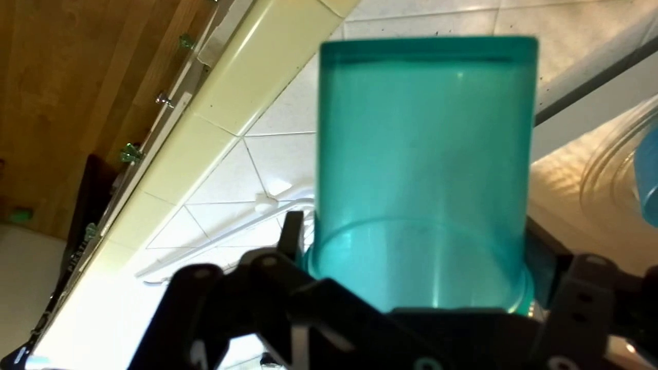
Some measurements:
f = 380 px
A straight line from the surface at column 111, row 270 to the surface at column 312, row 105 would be 49.6 centimetres long.
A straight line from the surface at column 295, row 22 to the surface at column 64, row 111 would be 171.9 centimetres long.
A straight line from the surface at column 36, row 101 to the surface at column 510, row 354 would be 196.4 centimetres long.
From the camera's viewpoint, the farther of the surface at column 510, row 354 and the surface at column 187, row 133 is the surface at column 187, row 133.
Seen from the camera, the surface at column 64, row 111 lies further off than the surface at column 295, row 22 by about 131.0 centimetres.
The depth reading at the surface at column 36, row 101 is 154.8 centimetres.
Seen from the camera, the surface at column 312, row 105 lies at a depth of 33.6 centimetres.
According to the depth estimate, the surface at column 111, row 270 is 62.1 centimetres from the camera.
